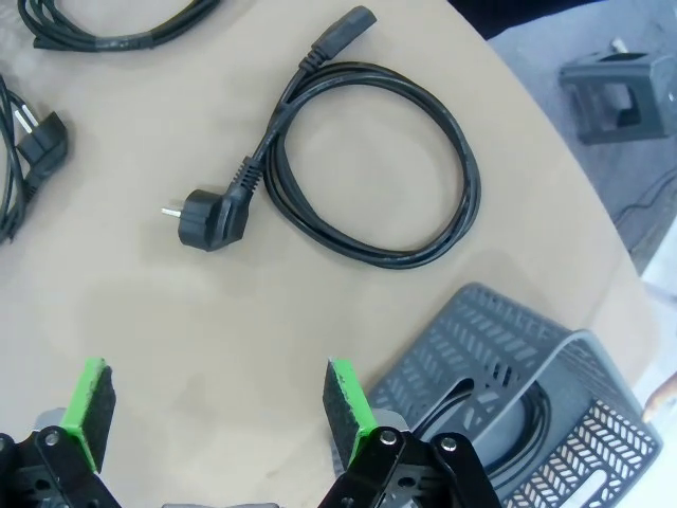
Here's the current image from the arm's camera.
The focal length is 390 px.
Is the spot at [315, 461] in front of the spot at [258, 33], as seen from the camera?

no

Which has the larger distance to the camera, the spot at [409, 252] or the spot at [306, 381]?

The spot at [306, 381], I'd say.

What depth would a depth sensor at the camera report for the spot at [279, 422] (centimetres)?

Depth: 33.3 cm.

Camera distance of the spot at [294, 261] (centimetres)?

It's about 29.1 cm away.

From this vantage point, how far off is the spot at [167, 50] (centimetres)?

The spot at [167, 50] sits about 26.2 cm away.

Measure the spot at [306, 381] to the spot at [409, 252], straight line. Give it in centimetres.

They're about 14.0 cm apart.

